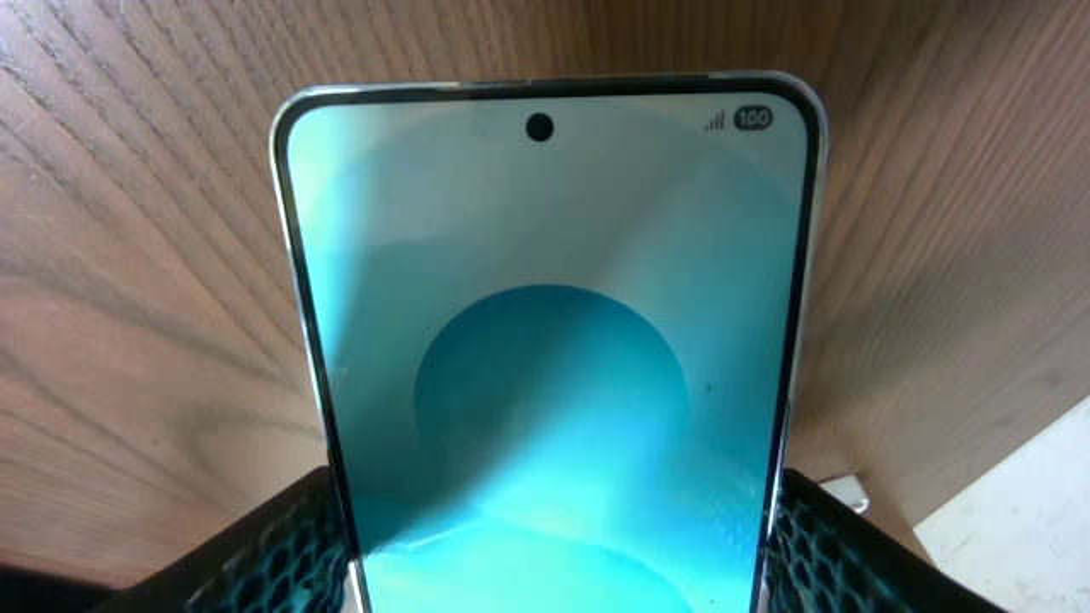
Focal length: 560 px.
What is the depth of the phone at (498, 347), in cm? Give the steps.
Actual size: about 7.0 cm
Opposite edges: (309, 351), (796, 341)
Size in the image = sqrt((796 - 309)^2 + (351 - 341)^2) = 487 px
Depth = focal length * actual size / size in the image = 560 * 7.0 / 487 = 8.0 cm
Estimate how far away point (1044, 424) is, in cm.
53.6
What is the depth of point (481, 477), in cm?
8.7
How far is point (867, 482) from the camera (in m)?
0.55
